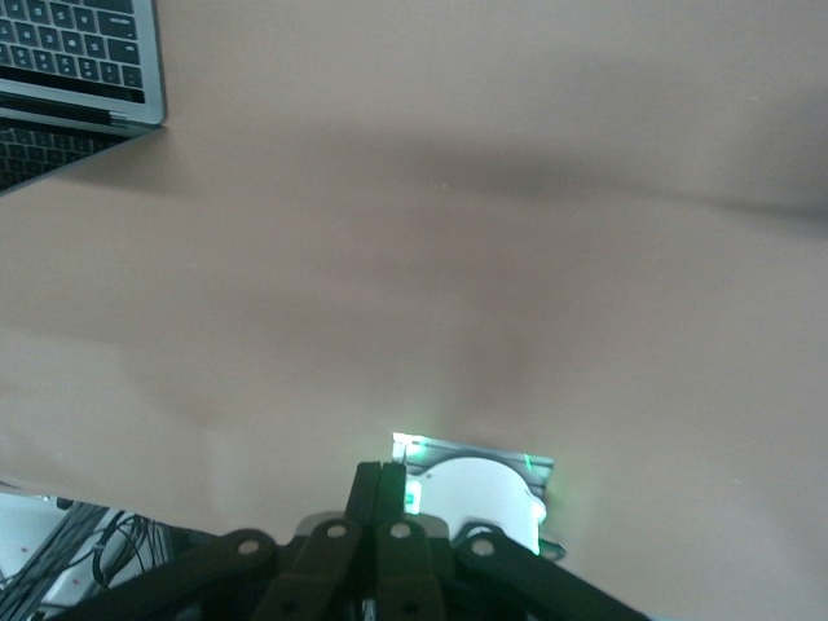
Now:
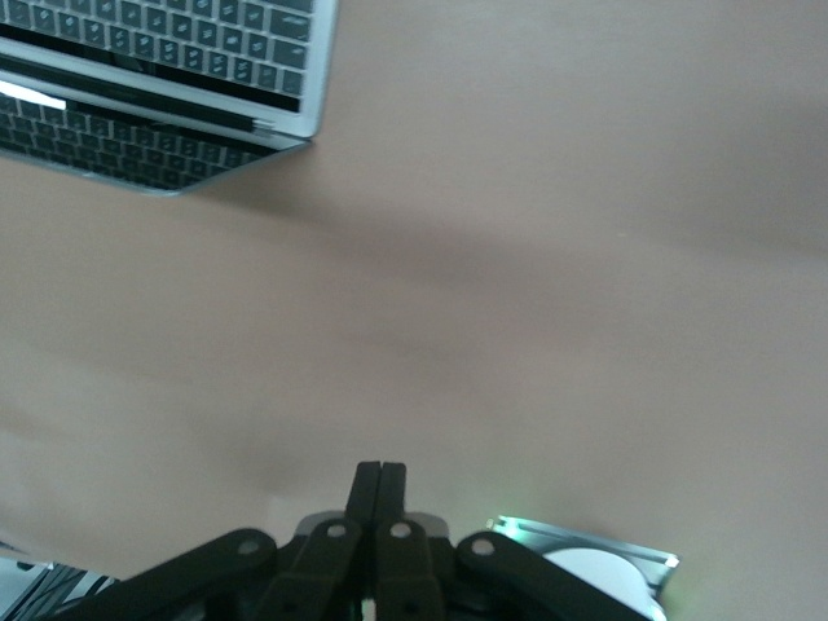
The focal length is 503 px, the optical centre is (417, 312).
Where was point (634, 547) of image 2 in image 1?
[519, 455]
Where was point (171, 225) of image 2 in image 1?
[68, 209]
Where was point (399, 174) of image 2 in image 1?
[243, 148]
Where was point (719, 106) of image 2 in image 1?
[506, 61]
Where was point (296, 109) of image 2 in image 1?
[142, 100]
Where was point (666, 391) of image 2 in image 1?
[514, 318]
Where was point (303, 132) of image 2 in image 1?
[152, 120]
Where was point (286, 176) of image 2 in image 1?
[151, 158]
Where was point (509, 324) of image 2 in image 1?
[366, 270]
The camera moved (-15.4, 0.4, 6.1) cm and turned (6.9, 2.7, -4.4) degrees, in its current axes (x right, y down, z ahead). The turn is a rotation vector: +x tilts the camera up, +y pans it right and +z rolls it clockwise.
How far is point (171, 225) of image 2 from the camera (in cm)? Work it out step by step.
Same point in image 1: (68, 209)
Lens distortion: small
Corrected for the turn = (68, 209) rotated by (-6.9, -2.7, 4.4) degrees = (46, 241)
Shift in x = 46 − 171 = -125 px
Pixels from centre = 46 − 417 = -371 px
Depth = (focal length × move right − pixels from centre × move ahead) / shift = (503 × (-15.4) − (-371) × 6.1) / (-125) = (-7746.2 − (-2263.1)) / (-125) = -5483.1 / (-125) = 43.9 cm
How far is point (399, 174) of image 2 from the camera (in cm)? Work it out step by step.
Same point in image 1: (243, 148)
Lens distortion: small
Corrected for the turn = (243, 148) rotated by (-6.9, -2.7, 4.4) degrees = (233, 197)
Shift in x = 233 − 399 = -166 px
Pixels from centre = 233 − 417 = -184 px
Depth = (focal length × move right − pixels from centre × move ahead) / shift = (503 × (-15.4) − (-184) × 6.1) / (-166) = (-7746.2 − (-1122.4)) / (-166) = -6623.8 / (-166) = 39.9 cm
